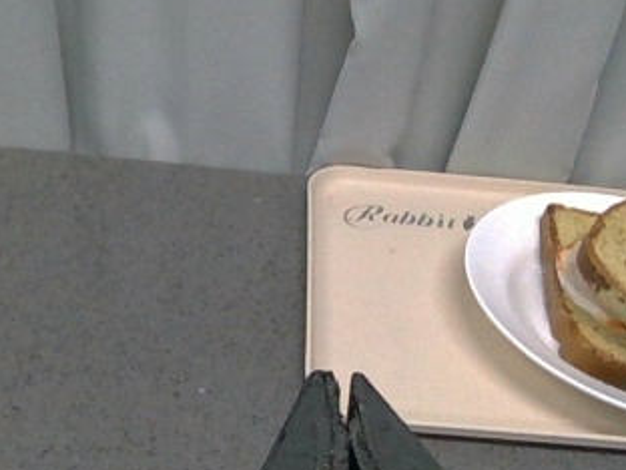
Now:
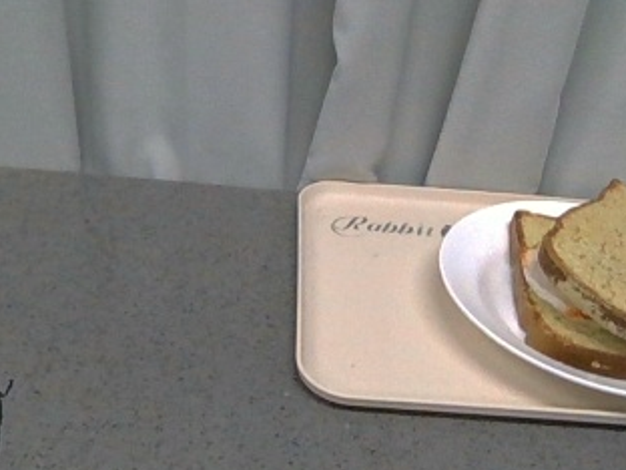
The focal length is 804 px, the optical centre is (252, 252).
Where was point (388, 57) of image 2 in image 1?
[410, 31]
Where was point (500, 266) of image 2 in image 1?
[531, 266]
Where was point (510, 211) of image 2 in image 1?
[542, 205]
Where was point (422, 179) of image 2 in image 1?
[443, 165]
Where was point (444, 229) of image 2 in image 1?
[468, 222]
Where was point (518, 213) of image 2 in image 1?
[551, 207]
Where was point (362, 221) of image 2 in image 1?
[377, 211]
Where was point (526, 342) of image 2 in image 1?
[560, 355]
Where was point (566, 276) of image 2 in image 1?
[610, 284]
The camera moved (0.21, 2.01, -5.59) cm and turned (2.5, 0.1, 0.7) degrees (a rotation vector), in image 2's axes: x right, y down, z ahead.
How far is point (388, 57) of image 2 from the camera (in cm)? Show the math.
In image 1: (410, 31)
Lens distortion: small
With the camera's turn undone = (410, 31) rotated by (-2.5, -0.1, -0.7) degrees = (404, 67)
Shift in x = 404 - 388 = 16 px
Pixels from centre = 404 - 252 = 152 px
Depth = (focal length * move right - pixels from centre * move ahead) / shift = (804 * 0.21 - 152 * (-5.59)) / 16 = (168.84 - (-849.68)) / 16 = 1018.52 / 16 = 63.7 cm
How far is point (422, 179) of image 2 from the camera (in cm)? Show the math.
In image 1: (443, 165)
Lens distortion: small
With the camera's turn undone = (443, 165) rotated by (-2.5, -0.1, -0.7) degrees = (440, 198)
Shift in y = 198 - 179 = 19 px
Pixels from centre = 198 - 252 = -54 px
Depth = (focal length * move down - pixels from centre * move ahead) / shift = (804 * 2.01 - (-54) * (-5.59)) / 19 = (1616.04 - 301.86) / 19 = 1314.18 / 19 = 69.2 cm
